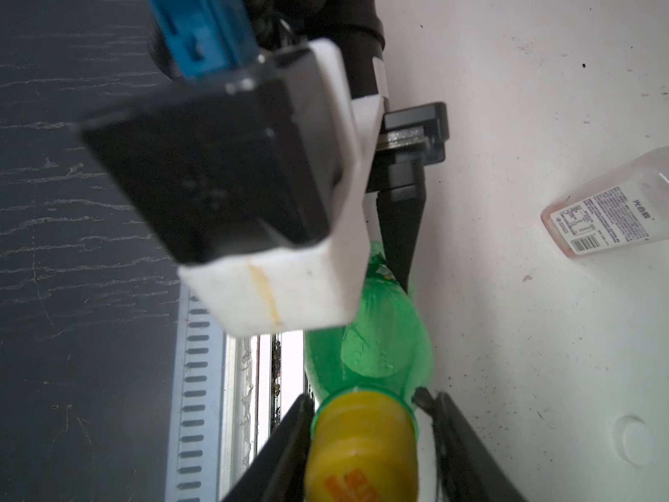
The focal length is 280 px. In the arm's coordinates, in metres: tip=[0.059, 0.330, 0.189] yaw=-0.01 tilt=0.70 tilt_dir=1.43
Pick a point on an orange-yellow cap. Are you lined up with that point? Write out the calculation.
Orange-yellow cap: pixel (363, 455)
Where the gripper would land if it went straight down: (375, 408)
Error right in the image: about -0.006 m
Error up in the image: about -0.002 m
Image right, in the arm's axes = (cos(yaw), sin(yaw)) = (cos(-0.01), sin(-0.01)) = (1.000, -0.010)
Image up, in the arm's axes = (-sin(yaw), cos(yaw)) = (0.010, 1.000)
Move = error right * image right + error up * image up = -0.006 * (1.000, -0.010) + (-0.002) * (0.010, 1.000) = (-0.006, -0.002) m
Target = tip + move = (0.059, 0.330) + (-0.006, -0.002) = (0.053, 0.328) m
Distance to move = sqrt((-0.006)^2 + (-0.002)^2) = 0.006 m
Lined up (within 0.02 m)? 0.006 < 0.02, so yes
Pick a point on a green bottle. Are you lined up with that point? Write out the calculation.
Green bottle: pixel (374, 421)
Where the gripper would land if it went straight down: (375, 408)
Error right in the image: about -0.003 m
Error up in the image: about 0.004 m
Image right, in the arm's axes = (cos(yaw), sin(yaw)) = (cos(-0.01), sin(-0.01)) = (1.000, -0.010)
Image up, in the arm's axes = (-sin(yaw), cos(yaw)) = (0.010, 1.000)
Move = error right * image right + error up * image up = -0.003 * (1.000, -0.010) + 0.004 * (0.010, 1.000) = (-0.003, 0.004) m
Target = tip + move = (0.059, 0.330) + (-0.003, 0.004) = (0.056, 0.334) m
Distance to move = sqrt((-0.003)^2 + 0.004^2) = 0.005 m
Lined up (within 0.02 m)? 0.005 < 0.02, so yes
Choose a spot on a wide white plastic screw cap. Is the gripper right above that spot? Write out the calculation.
Wide white plastic screw cap: pixel (633, 441)
Where the gripper would land if it went straight down: (375, 408)
Error right in the image: about 0.297 m
Error up in the image: about -0.090 m
Image right, in the arm's axes = (cos(yaw), sin(yaw)) = (cos(-0.01), sin(-0.01)) = (1.000, -0.010)
Image up, in the arm's axes = (-sin(yaw), cos(yaw)) = (0.010, 1.000)
Move = error right * image right + error up * image up = 0.297 * (1.000, -0.010) + (-0.090) * (0.010, 1.000) = (0.296, -0.093) m
Target = tip + move = (0.059, 0.330) + (0.296, -0.093) = (0.355, 0.237) m
Distance to move = sqrt(0.296^2 + (-0.093)^2) = 0.310 m
Lined up (within 0.02 m)? 0.310 >= 0.02, so no
